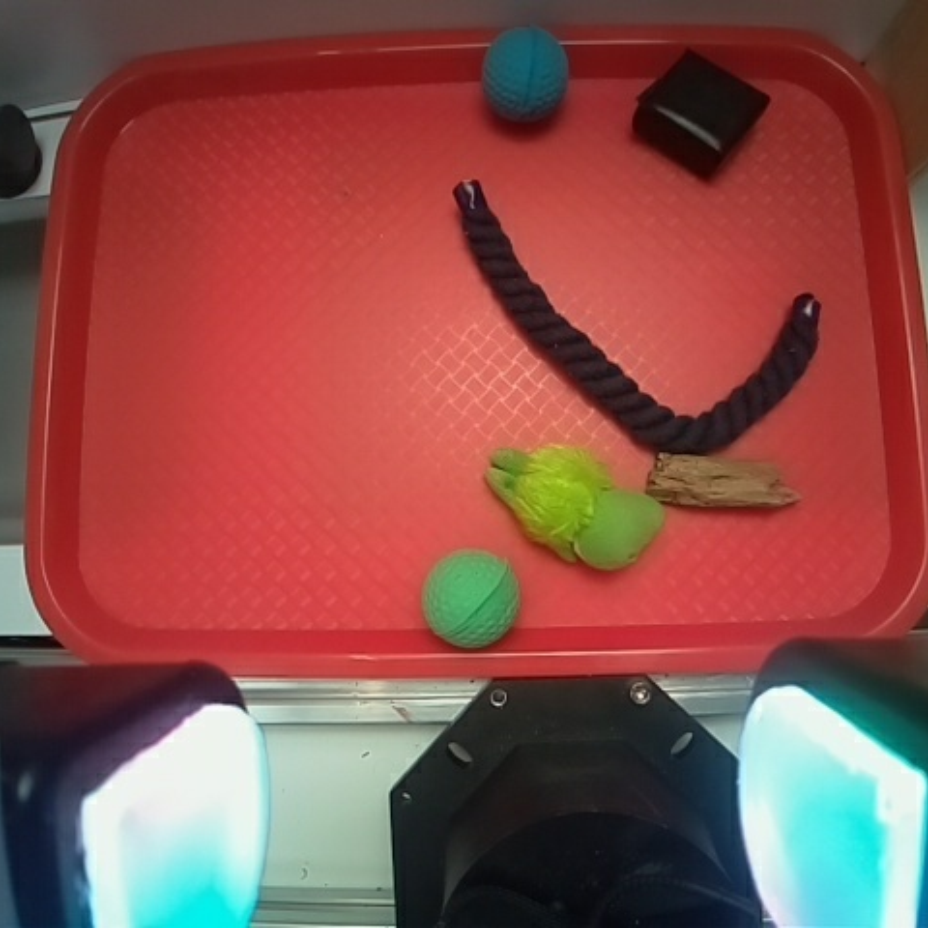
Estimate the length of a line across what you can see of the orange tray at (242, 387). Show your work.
Physical span ≈ 42.3 cm
Edges: (38, 359), (925, 345)
Span in the image = √((925 - 38)² + (359 - 345)²) = 887 px
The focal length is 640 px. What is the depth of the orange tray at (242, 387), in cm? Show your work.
Distance = focal length · physical span / span in the image = 640 · 42.3 / 887 = 30.5 cm
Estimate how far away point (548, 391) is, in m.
0.305
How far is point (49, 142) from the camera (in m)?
0.329
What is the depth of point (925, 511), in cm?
28.0
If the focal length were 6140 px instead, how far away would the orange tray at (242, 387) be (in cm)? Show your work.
Distance = focal length · physical span / span in the image = 6140 · 42.3 / 887 = 292.8 cm
